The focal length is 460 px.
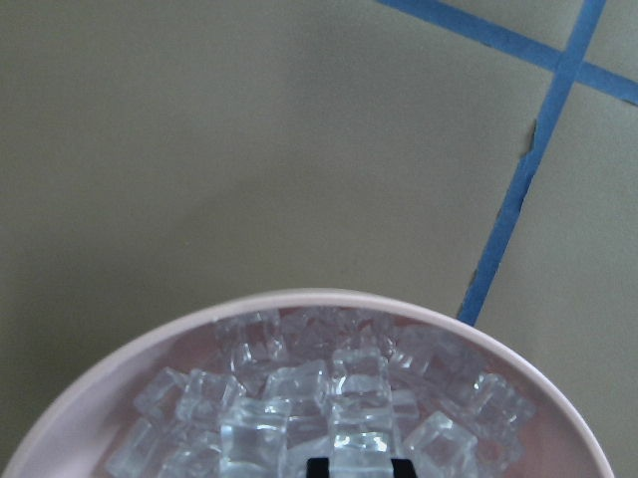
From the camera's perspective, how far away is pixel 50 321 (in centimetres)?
22.4

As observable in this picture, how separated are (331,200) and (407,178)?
0.038 meters

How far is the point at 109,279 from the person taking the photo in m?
0.223

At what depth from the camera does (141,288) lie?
0.224 m

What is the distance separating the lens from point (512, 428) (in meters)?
0.170

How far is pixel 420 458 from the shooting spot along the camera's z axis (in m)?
0.176

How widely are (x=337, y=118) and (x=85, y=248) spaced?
0.444 feet

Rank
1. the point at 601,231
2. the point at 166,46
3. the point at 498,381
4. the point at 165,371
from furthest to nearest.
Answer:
the point at 601,231 > the point at 166,46 > the point at 165,371 > the point at 498,381

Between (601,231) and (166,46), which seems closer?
(166,46)

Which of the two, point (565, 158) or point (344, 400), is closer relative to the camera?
point (344, 400)

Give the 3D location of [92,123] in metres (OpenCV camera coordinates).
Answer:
(-0.106, -0.053, 0.213)

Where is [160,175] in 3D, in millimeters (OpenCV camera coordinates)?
(-75, -29, 218)

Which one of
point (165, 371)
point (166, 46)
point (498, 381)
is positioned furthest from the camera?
point (166, 46)

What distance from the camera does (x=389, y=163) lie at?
0.222m

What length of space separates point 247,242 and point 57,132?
0.101 meters

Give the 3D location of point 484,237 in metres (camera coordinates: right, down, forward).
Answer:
(0.082, 0.000, 0.229)

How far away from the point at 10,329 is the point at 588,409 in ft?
0.975

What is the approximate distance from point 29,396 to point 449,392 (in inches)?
7.93

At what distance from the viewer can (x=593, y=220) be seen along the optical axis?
0.755ft

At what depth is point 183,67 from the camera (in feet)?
0.695

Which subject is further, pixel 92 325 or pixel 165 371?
pixel 92 325

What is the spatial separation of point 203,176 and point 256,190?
26mm

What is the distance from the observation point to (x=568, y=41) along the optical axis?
0.716 ft
